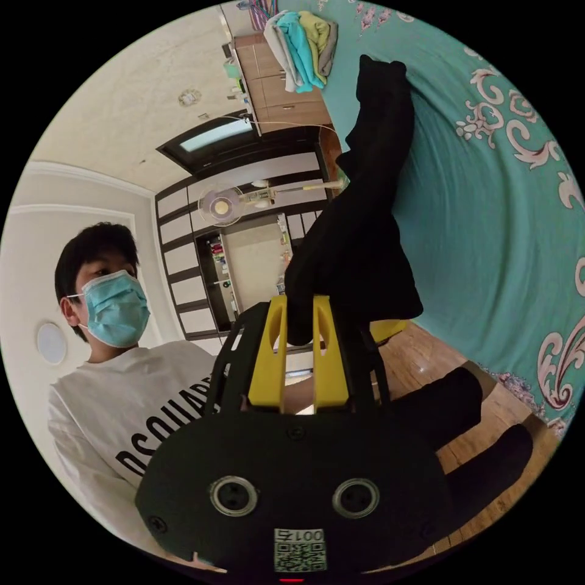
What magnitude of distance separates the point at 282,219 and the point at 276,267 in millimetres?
987

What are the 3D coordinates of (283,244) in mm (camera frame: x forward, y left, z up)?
(3299, 235, 1095)

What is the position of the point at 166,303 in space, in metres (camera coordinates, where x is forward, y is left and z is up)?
(2.998, 2.715, -0.084)

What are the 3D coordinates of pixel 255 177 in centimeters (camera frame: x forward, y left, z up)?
(256.6, 71.1, 216.5)

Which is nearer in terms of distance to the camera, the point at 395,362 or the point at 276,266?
the point at 395,362

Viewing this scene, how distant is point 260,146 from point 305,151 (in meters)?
0.817

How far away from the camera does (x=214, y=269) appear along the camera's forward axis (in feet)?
11.212

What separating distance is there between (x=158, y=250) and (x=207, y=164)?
200.5 centimetres

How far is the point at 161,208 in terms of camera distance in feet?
8.759

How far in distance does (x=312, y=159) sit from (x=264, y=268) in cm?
230.7

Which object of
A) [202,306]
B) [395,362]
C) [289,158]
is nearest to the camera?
[395,362]

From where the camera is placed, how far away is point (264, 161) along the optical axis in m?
2.484

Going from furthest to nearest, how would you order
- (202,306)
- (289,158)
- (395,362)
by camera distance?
(202,306), (289,158), (395,362)

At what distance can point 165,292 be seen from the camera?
9.911ft

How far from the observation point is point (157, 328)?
263.3cm

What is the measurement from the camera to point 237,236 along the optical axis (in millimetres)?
3228

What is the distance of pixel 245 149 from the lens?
2.300 metres

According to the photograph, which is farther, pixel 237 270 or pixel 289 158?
pixel 237 270

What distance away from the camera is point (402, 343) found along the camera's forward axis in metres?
1.654

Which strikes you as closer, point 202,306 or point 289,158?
point 289,158

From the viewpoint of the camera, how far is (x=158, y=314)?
107.50 inches

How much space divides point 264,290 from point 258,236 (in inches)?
44.29

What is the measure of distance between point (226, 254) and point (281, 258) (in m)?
1.140
